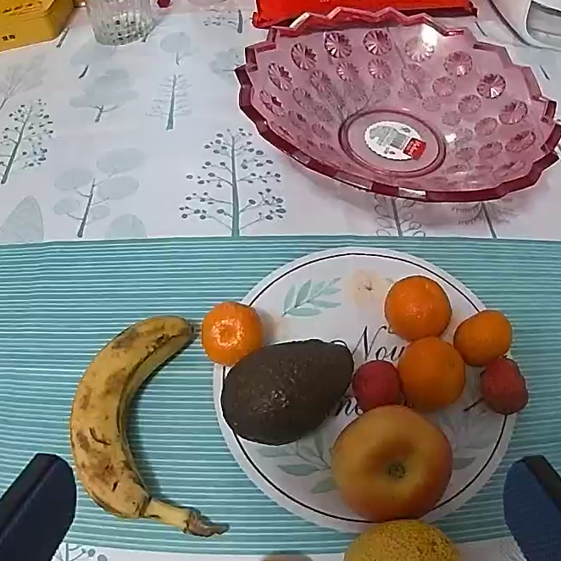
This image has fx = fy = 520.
<question>Is the strip of image to the left of the apple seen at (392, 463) narrower than the strip to its right?</question>
<answer>no</answer>
<question>If a person looks straight into the lens, is the avocado on their left side relative to the apple?</question>
<answer>no</answer>
